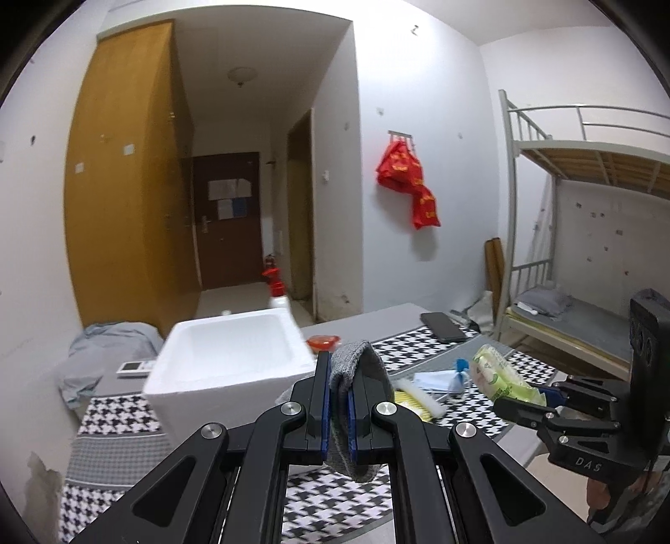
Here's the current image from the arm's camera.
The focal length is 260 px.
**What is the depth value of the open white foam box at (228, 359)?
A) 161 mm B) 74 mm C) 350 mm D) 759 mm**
C

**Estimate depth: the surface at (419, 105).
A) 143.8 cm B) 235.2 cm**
A

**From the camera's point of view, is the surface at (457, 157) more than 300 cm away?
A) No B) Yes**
A

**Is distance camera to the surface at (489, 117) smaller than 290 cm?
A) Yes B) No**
A

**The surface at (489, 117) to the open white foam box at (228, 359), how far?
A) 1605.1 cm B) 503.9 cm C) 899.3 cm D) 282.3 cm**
D

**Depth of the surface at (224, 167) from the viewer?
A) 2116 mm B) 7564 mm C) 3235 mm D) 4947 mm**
C

